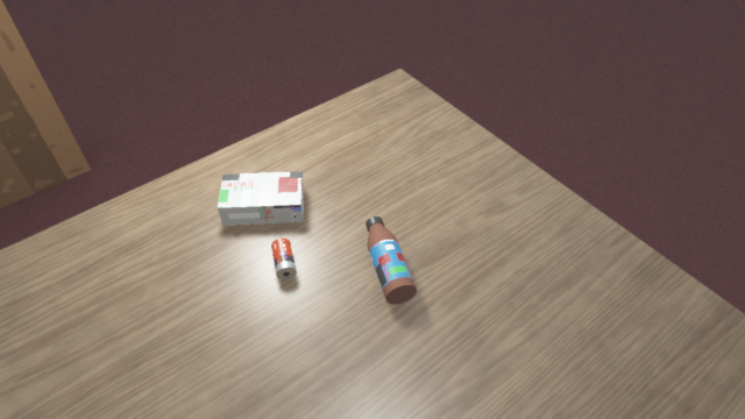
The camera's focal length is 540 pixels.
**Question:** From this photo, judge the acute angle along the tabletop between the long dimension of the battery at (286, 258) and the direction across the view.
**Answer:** About 75°

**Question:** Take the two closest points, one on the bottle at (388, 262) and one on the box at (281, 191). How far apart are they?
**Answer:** About 4 inches

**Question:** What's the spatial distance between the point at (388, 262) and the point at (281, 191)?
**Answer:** About 9 inches

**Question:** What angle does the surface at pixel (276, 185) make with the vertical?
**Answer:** About 90°

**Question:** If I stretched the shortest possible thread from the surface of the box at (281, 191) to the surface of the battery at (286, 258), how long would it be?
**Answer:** About 2 inches

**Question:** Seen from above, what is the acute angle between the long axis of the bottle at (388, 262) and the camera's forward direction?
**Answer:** About 17°

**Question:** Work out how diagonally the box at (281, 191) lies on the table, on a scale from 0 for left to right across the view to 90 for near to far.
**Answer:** About 4°

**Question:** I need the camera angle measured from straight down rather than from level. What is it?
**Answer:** About 42°

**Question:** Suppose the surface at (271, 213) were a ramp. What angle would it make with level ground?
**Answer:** About 90°

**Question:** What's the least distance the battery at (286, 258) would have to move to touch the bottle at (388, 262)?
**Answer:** About 5 inches

